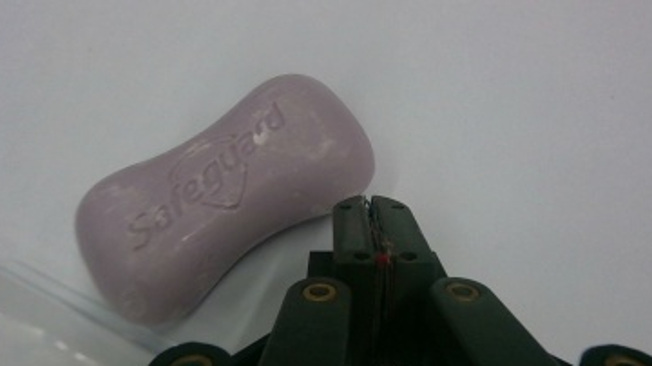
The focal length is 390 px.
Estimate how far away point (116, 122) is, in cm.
15.8
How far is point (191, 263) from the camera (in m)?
0.113
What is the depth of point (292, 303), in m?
0.070
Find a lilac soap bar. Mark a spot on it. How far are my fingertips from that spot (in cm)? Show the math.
Where the fingertips would meet: at (365, 243), depth ≈ 11.4 cm
Lilac soap bar: at (172, 218), depth ≈ 11.1 cm
Forward = object depth - fingertip depth = 11.1 - 11.4 = -0.3 cm
Right of the fingertips ≈ -5.5 cm
Down from the fingertips ≈ -0.7 cm
Straight-line distance = √(forward² + right² + down²) = √((-0.3)² + (-5.5)² + (-0.7)²) = 5.6 cm
